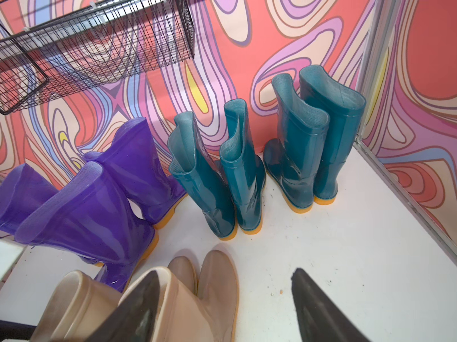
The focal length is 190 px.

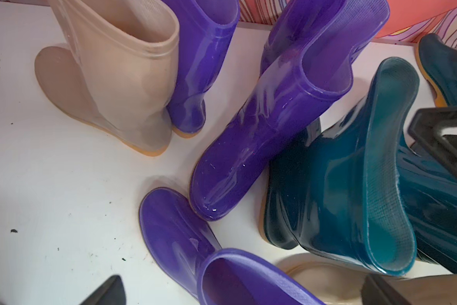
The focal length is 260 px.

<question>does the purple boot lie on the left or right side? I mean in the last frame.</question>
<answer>right</answer>
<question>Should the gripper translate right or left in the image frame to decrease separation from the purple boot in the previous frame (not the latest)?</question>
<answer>left</answer>
